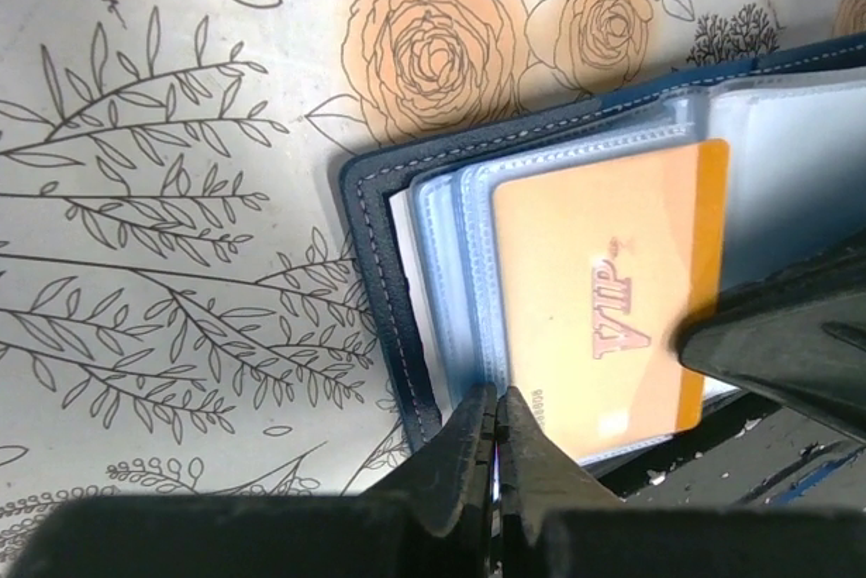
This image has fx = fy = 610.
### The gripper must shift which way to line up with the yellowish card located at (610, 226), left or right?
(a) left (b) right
(b)

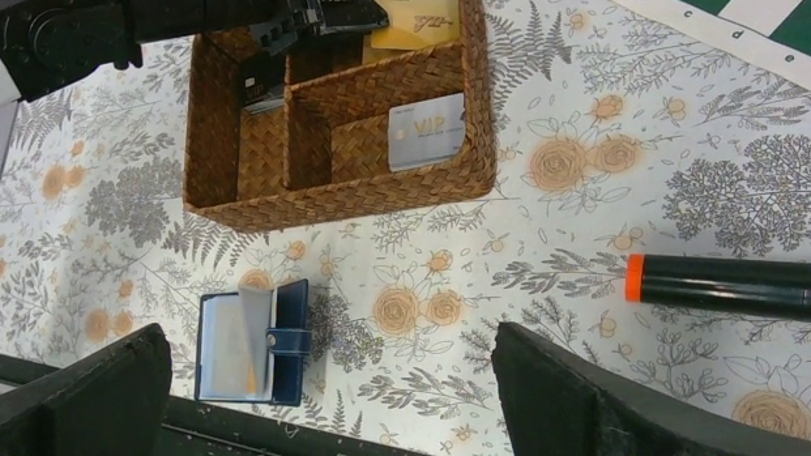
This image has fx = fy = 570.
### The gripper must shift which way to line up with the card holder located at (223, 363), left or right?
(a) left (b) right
(a)

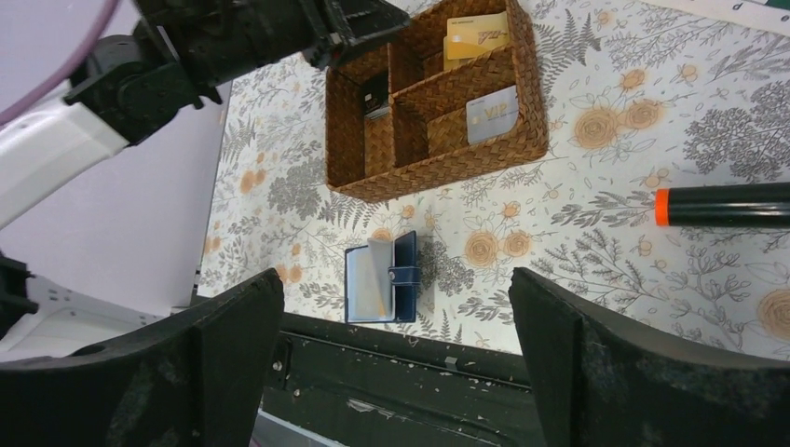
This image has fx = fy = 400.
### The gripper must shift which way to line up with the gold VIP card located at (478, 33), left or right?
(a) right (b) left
(a)

